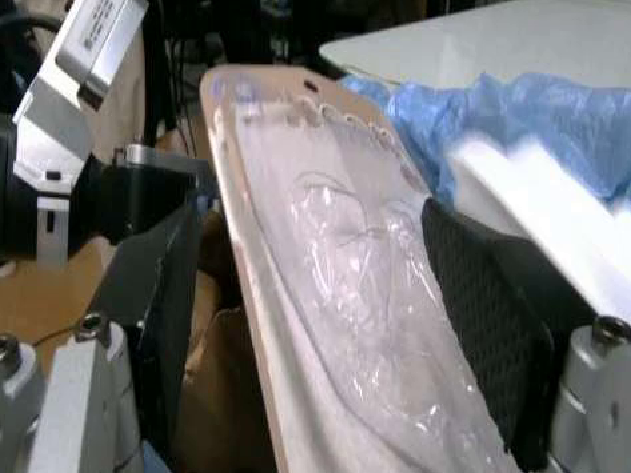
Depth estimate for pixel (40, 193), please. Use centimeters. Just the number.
16.9
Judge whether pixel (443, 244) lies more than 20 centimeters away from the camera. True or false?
False.
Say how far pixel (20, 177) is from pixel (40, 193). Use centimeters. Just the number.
0.9
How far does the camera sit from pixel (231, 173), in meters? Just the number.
0.161
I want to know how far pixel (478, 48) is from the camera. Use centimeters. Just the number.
51.2
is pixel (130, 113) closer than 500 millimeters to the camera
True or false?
False.
